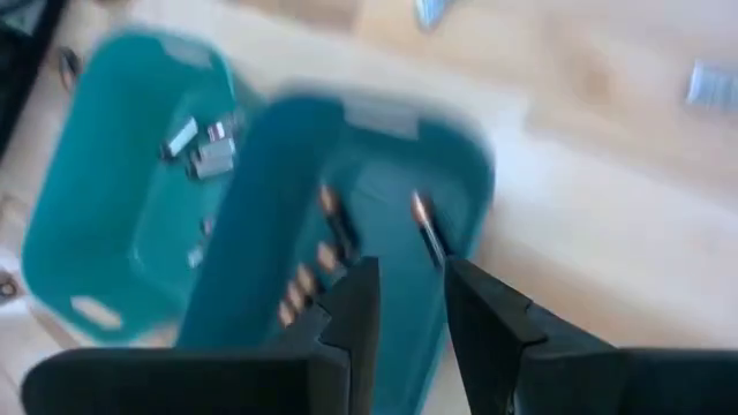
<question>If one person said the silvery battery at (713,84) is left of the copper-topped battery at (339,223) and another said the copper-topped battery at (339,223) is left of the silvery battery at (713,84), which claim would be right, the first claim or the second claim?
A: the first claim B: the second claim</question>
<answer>B</answer>
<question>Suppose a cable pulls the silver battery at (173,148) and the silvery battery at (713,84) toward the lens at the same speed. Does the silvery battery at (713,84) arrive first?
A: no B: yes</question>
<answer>B</answer>
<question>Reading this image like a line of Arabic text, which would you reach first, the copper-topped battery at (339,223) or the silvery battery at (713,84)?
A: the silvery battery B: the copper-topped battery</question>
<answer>A</answer>
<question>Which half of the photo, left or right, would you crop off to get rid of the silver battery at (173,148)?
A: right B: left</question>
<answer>B</answer>
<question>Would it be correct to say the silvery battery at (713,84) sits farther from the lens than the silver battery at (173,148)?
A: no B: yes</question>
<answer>A</answer>
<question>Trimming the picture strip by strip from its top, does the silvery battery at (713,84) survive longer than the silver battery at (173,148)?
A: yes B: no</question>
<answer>B</answer>
